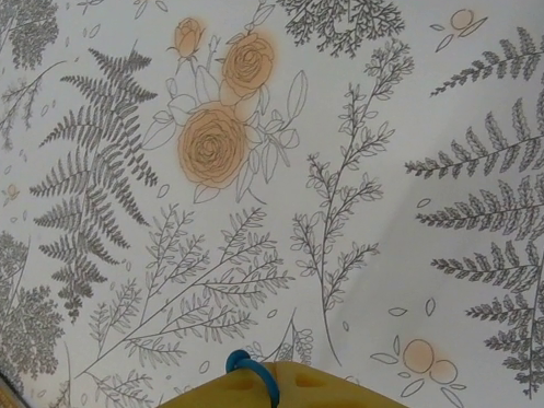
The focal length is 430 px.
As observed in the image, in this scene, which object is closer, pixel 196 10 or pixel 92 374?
pixel 196 10

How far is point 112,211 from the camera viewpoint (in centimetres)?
23.5

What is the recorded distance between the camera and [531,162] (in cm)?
14.5

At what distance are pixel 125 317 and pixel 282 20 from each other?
17.0cm

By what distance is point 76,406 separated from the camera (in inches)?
9.58

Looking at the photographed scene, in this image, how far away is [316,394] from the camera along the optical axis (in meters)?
0.073

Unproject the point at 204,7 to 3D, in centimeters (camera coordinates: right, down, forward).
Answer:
(-3.3, -9.6, 21.1)

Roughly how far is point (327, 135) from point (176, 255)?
0.096m

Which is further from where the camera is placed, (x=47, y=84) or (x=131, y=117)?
(x=47, y=84)

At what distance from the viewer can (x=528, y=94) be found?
147 mm

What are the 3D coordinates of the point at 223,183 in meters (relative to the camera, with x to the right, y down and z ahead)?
(-0.023, -0.010, 0.202)

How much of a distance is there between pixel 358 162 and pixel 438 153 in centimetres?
3.0

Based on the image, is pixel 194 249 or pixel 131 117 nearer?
pixel 194 249

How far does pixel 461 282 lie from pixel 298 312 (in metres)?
0.066

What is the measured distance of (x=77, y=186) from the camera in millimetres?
248

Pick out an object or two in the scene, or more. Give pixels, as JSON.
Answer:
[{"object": "thin blue wire", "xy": [243, 365]}]

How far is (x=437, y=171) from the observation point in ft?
0.522

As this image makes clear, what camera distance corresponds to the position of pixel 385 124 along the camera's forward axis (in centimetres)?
16.8
